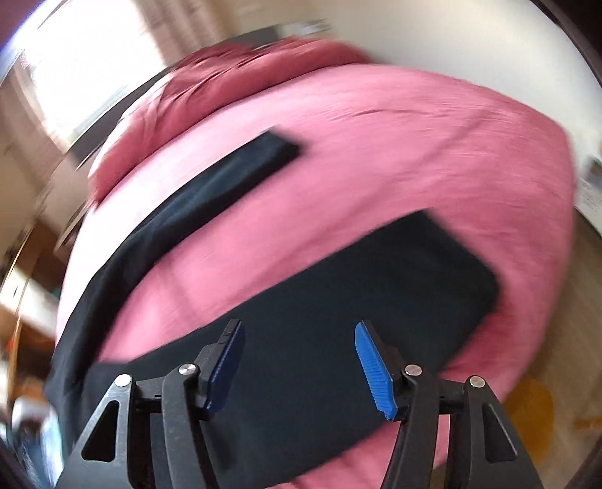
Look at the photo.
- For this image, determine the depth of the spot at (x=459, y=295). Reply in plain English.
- From where the picture was taken, the spot at (x=459, y=295) is about 17.3 cm away.
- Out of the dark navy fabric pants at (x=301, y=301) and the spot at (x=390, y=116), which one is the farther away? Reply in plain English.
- Given the dark navy fabric pants at (x=301, y=301) and the spot at (x=390, y=116), the farther one from the lens is the spot at (x=390, y=116).
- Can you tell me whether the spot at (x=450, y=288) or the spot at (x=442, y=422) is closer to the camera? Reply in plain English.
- Of the spot at (x=450, y=288) and the spot at (x=442, y=422), the one in front from the camera's view is the spot at (x=442, y=422).
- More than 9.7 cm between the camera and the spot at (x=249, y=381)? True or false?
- true
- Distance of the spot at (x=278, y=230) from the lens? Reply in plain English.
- The image puts the spot at (x=278, y=230) at a depth of 28.2 cm.
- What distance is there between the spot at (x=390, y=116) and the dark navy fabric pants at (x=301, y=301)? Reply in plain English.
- A string stretched from the spot at (x=390, y=116) to the dark navy fabric pants at (x=301, y=301) would measure 41.4 cm.
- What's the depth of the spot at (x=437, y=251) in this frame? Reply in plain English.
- The range from the camera to the spot at (x=437, y=251) is 20.3 cm.
